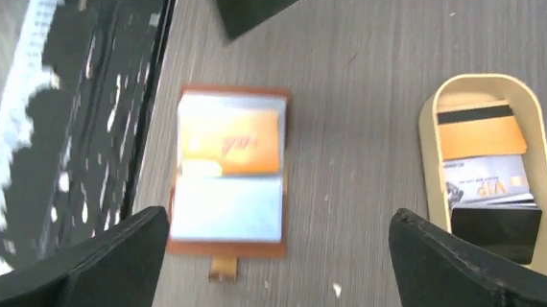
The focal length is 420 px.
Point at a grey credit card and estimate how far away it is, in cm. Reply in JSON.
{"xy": [487, 178], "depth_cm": 37.7}
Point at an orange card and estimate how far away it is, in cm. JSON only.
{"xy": [229, 137], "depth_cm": 36.5}
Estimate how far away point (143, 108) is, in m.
0.392
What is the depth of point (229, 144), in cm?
36.5
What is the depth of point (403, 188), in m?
0.393
